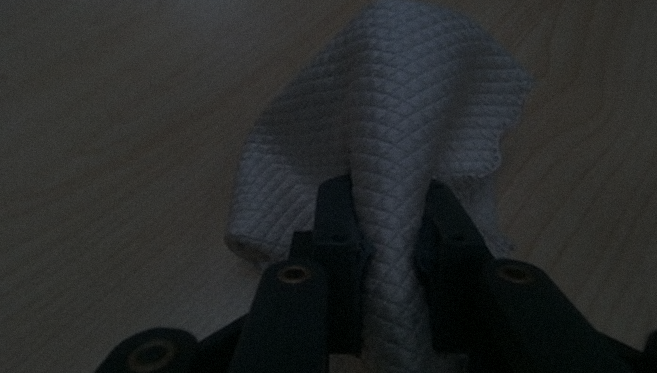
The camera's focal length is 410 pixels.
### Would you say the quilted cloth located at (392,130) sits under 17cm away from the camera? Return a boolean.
True

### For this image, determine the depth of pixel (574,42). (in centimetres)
Approx. 17.1cm.

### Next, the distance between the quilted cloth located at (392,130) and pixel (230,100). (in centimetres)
Approx. 9.3cm.

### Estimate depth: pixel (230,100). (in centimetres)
Approx. 15.5cm.

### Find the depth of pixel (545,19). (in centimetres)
Approx. 17.6cm.

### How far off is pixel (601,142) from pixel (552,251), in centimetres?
Approx. 5.1cm.

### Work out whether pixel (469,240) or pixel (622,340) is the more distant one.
Pixel (622,340).

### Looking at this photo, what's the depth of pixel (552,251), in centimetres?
Approx. 13.2cm.

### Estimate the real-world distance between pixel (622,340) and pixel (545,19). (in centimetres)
Approx. 13.3cm.

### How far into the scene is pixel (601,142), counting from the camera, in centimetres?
Approx. 15.0cm.

